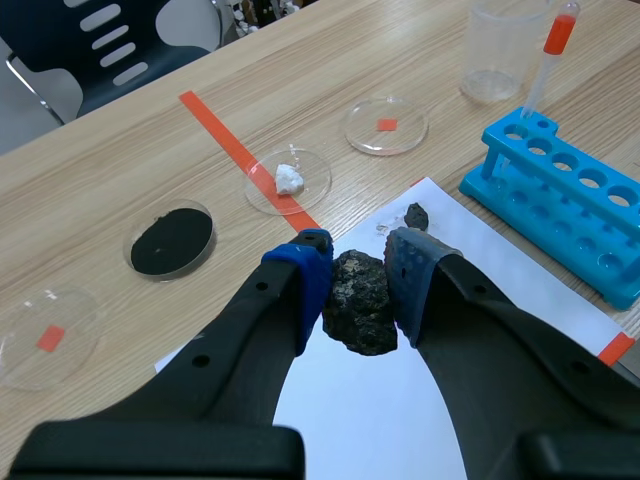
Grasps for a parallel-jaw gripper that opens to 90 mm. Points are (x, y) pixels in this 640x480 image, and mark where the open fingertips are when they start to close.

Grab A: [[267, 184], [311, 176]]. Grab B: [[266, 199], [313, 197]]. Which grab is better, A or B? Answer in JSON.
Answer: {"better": "A", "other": "slips"}

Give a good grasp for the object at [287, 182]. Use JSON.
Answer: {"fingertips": [[267, 184], [313, 179]]}

